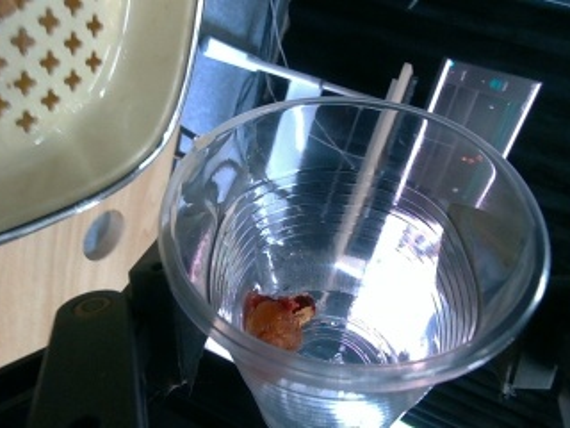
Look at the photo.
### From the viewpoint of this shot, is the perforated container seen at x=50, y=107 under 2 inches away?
No.

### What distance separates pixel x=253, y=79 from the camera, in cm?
Roughly 193.6 centimeters.

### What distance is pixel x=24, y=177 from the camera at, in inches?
It's 4.9 inches away.

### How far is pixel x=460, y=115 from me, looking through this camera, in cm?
Approximately 155.5 centimeters.

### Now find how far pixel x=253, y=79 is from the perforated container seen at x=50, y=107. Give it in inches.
My estimate is 75.2 inches.

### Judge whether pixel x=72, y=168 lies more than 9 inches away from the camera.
No.

